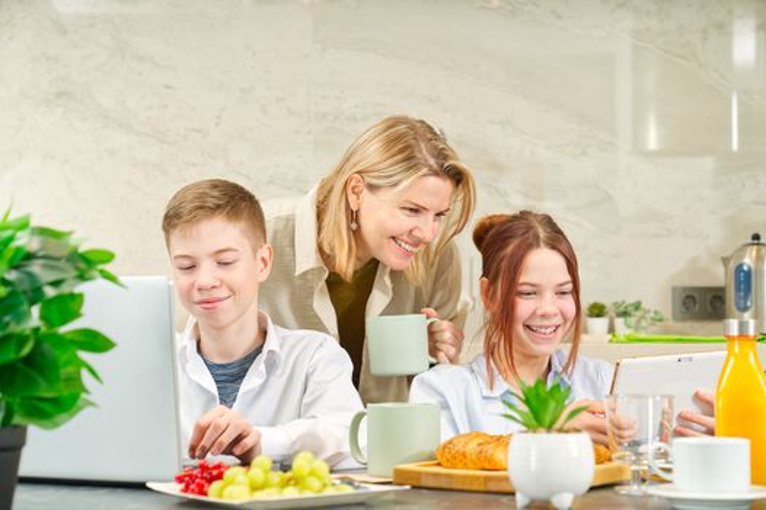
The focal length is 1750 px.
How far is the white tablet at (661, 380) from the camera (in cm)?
215.3
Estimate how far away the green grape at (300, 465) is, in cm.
185.0
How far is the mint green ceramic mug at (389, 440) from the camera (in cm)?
207.9
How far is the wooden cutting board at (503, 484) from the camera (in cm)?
198.4
